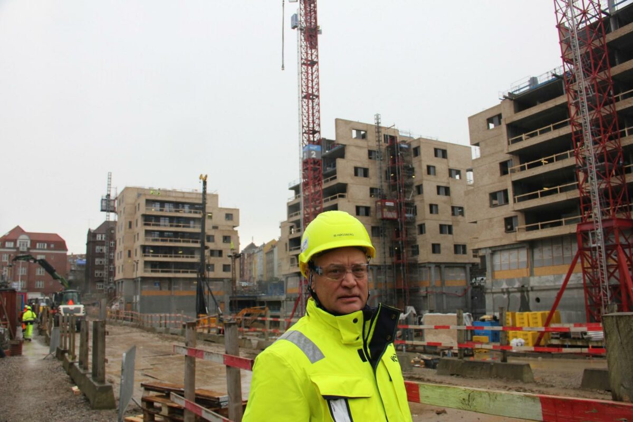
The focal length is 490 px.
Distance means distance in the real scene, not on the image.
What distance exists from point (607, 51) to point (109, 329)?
38.5 meters

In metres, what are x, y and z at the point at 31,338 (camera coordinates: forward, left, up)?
(26.72, 15.46, -6.92)

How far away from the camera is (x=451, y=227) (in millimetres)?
56219

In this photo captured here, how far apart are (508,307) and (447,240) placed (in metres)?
16.5

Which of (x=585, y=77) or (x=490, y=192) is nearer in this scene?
(x=585, y=77)

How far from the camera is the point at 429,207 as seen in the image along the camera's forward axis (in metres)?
55.2

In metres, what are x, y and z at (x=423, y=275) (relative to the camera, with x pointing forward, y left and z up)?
(54.06, -11.80, -7.04)

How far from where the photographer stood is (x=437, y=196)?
55.9 meters

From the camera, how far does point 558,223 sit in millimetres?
40781

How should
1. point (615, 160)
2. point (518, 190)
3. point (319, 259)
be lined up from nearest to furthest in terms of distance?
1. point (319, 259)
2. point (615, 160)
3. point (518, 190)

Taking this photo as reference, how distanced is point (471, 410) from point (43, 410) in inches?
365

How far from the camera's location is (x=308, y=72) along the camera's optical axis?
197ft

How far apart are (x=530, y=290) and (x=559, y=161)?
396 inches

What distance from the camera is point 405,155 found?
187 feet

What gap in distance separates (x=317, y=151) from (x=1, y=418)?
5009 centimetres

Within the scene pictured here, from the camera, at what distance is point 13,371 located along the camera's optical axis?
14.3 meters

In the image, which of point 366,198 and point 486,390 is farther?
point 366,198

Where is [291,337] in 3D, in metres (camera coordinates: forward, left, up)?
(2.03, 0.10, -0.52)

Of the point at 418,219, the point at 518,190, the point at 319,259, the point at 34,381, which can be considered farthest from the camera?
the point at 418,219

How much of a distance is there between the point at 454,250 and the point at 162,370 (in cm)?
4602

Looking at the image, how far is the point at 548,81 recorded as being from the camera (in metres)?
38.5

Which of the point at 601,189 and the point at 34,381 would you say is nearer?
the point at 34,381

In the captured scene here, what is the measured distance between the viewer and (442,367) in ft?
41.7
